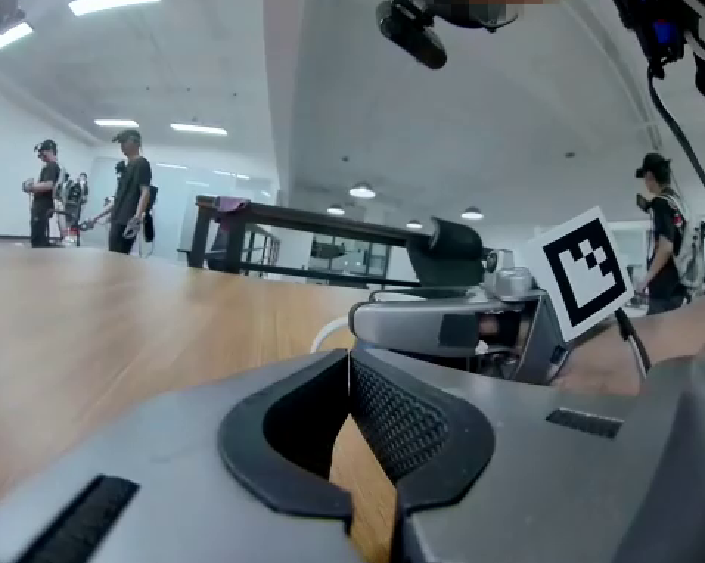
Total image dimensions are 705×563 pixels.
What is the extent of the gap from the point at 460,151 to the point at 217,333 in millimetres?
4407

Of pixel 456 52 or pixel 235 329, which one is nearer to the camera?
pixel 235 329

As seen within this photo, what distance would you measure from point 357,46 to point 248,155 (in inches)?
148.00

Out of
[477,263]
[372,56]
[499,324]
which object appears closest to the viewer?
[499,324]

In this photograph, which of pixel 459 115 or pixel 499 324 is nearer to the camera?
pixel 499 324

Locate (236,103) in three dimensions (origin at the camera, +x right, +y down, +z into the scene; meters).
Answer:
(-2.264, -3.363, 3.153)

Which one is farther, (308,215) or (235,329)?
(308,215)

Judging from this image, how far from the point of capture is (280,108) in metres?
1.694

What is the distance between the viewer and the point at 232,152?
4283 mm

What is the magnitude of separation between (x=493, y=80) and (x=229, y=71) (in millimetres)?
4045

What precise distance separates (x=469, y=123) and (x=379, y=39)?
184.4cm

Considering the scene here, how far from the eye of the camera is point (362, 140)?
344.0 cm

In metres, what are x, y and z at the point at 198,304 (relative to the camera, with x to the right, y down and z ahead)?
(-0.266, 0.048, 0.346)

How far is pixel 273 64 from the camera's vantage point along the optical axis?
1.108 meters

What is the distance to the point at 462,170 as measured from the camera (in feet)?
12.748

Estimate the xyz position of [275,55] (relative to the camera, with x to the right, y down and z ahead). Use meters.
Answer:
(-0.544, -1.560, 1.022)

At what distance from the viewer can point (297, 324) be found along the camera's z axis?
355mm

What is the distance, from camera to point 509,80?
5.661 feet

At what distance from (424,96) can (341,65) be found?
1.188 metres

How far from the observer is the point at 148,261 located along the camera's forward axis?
21.94 inches

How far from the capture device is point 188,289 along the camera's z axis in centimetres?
41.0

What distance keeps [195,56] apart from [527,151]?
19.115 ft

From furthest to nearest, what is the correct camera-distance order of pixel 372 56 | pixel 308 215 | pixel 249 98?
1. pixel 249 98
2. pixel 372 56
3. pixel 308 215
